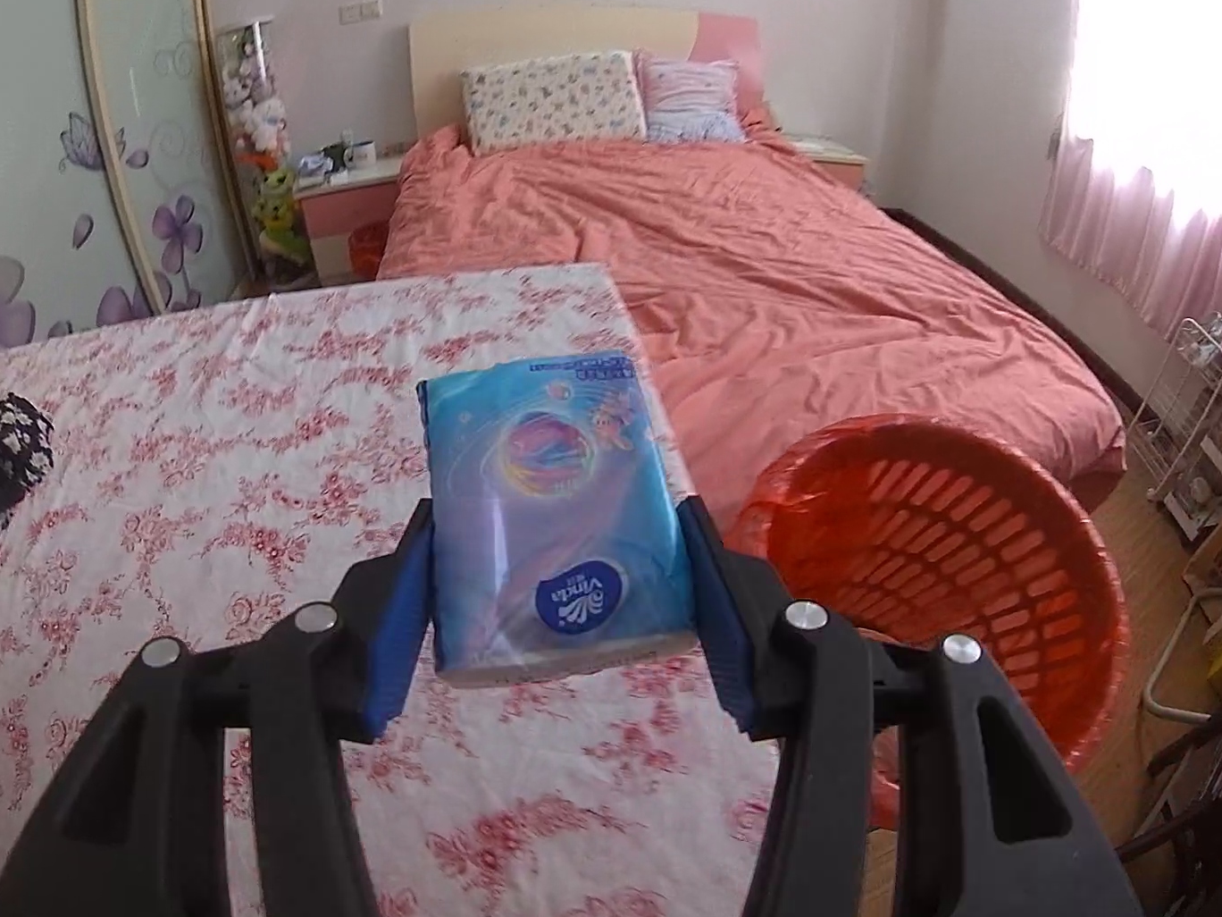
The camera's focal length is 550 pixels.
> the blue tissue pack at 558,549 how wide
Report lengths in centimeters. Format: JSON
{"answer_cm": 5.0}
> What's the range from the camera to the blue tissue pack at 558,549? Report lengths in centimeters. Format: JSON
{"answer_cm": 10.5}
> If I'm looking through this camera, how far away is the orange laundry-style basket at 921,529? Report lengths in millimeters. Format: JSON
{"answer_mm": 366}
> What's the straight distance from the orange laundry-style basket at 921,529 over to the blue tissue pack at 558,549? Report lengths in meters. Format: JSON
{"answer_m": 0.401}
